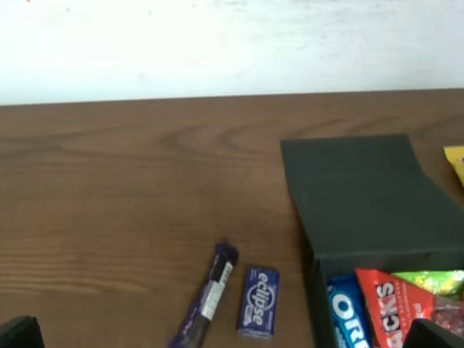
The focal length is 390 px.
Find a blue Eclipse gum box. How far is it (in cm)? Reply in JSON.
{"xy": [262, 278], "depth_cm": 46.4}
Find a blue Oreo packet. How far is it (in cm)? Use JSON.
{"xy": [349, 314], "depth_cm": 41.7}
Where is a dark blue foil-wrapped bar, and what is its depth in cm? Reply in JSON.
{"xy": [185, 346], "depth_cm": 42.4}
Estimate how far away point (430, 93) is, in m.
0.669
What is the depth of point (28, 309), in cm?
47.6
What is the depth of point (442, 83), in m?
0.696
